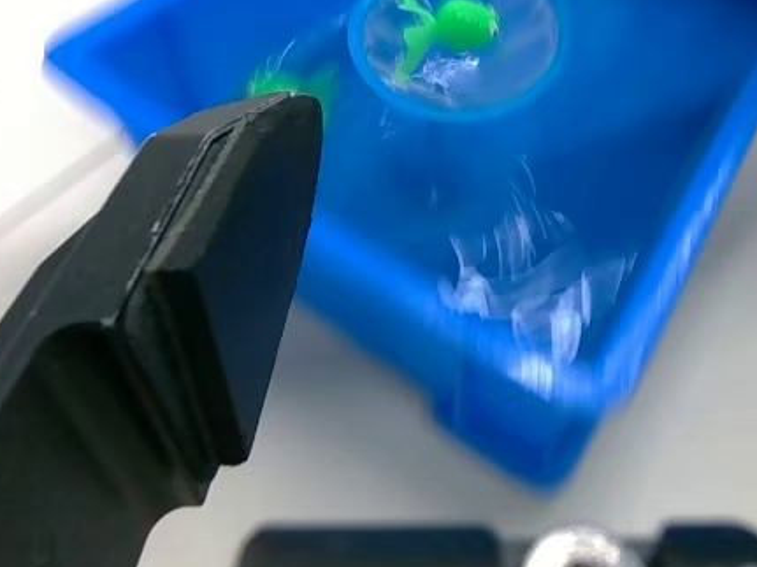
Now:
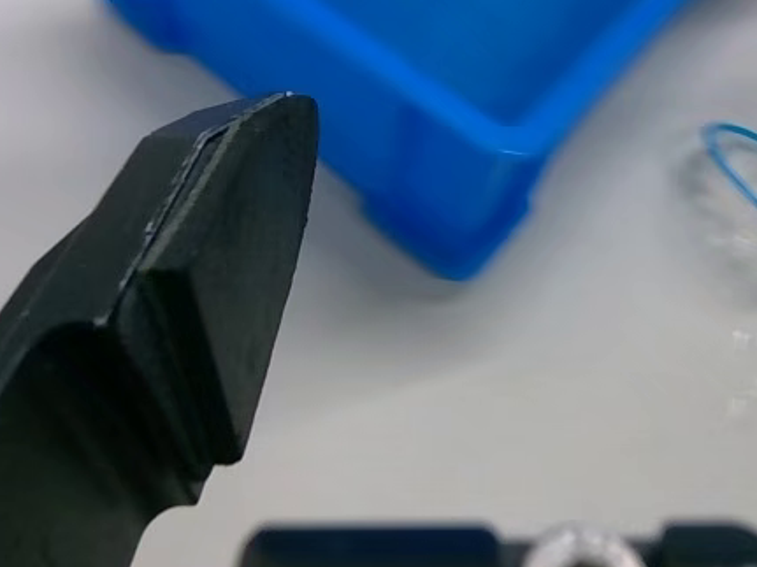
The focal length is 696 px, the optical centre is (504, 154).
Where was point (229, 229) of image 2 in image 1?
on the gripper
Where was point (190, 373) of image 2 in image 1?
on the gripper
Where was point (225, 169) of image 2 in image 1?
on the gripper
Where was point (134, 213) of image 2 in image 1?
on the gripper
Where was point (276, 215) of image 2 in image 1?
on the gripper
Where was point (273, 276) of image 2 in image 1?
on the gripper
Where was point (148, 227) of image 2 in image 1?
on the gripper
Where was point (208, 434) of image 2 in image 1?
on the gripper
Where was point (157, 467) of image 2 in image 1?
on the gripper
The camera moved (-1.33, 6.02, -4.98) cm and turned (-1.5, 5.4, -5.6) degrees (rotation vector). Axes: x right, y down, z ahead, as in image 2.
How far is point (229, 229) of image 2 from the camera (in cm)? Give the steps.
In image 1: it moves with the camera, so can't triangulate
Depth: about 6.6 cm
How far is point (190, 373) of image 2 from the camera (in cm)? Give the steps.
In image 1: it moves with the camera, so can't triangulate
Depth: about 6.3 cm
